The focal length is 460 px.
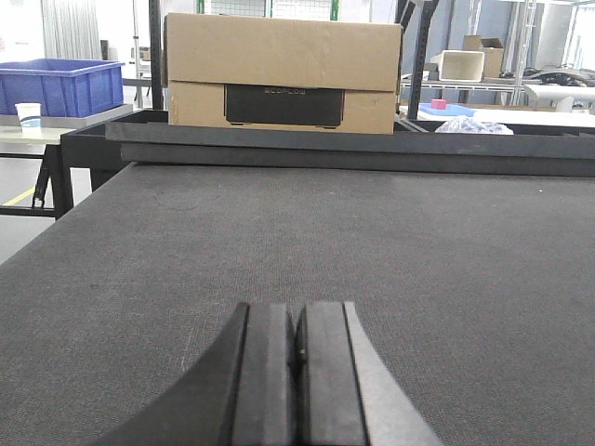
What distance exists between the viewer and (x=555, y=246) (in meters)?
0.584

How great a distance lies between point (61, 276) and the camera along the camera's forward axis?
46.7 centimetres

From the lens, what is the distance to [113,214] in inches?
25.36

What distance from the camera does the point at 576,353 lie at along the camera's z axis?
1.207ft

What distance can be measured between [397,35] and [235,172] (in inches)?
16.26

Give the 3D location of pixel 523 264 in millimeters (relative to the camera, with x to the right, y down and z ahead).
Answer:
(272, 73, 529)

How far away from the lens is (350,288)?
0.457 metres

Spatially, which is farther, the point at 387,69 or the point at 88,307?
the point at 387,69

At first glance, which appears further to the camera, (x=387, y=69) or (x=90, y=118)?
(x=90, y=118)

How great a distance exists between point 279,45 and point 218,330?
0.645 meters

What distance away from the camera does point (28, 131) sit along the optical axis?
131.0 centimetres

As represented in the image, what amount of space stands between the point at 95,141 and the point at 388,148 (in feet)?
2.616

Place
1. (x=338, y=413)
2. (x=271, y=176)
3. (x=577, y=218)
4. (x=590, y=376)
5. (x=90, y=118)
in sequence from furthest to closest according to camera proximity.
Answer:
(x=90, y=118), (x=271, y=176), (x=577, y=218), (x=590, y=376), (x=338, y=413)

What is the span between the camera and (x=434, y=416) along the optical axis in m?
0.297

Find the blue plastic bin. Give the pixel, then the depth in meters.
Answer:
(60, 85), 1.378 meters

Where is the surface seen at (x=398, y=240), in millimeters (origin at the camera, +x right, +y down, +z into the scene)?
(142, 50, 582)

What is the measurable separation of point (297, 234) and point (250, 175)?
300 mm

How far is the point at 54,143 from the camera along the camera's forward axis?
4.110 ft
